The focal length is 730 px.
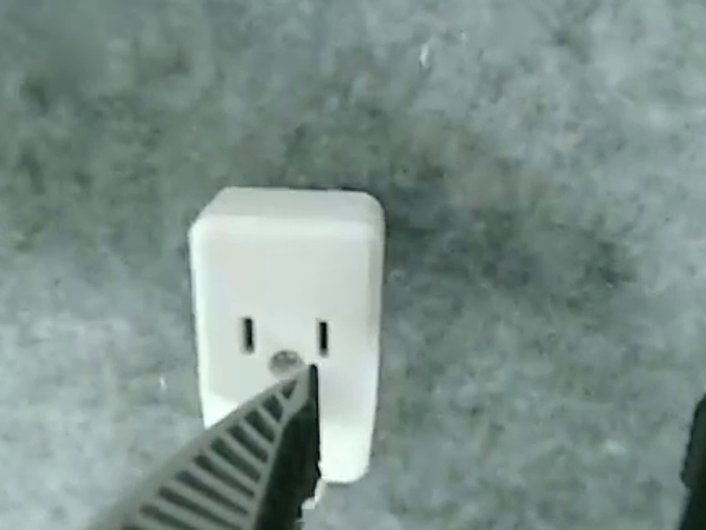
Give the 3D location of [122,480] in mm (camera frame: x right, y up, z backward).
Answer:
(-48, -45, -155)

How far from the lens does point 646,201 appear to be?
4.75 inches

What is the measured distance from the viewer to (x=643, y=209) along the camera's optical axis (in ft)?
0.398

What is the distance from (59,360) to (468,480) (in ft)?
0.275

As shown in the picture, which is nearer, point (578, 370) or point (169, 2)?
point (169, 2)

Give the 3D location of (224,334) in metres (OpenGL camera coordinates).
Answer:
(-0.022, -0.012, -0.127)

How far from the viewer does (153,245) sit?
0.430ft

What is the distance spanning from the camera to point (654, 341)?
132 millimetres

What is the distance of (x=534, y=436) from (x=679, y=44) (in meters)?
0.077

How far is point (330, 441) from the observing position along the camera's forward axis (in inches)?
5.28

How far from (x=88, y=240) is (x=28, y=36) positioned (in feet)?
0.114

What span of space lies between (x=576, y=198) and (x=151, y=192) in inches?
2.84

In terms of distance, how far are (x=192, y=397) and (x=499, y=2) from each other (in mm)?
92

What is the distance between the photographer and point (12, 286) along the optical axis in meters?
0.137

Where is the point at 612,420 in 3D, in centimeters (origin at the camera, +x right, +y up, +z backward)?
(5.0, -3.0, -14.0)

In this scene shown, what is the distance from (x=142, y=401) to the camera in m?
0.146

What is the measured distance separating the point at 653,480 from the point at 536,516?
0.081 ft

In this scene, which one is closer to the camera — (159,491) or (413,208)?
(159,491)

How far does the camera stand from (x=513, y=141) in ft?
0.387

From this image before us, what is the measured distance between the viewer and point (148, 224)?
0.424ft

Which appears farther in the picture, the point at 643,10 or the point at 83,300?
the point at 83,300
